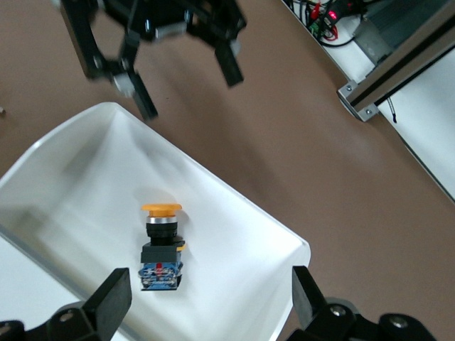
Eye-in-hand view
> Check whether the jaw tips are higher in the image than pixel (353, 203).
no
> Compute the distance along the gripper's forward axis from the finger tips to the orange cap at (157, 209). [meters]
0.095
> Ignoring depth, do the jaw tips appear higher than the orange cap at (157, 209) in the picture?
no
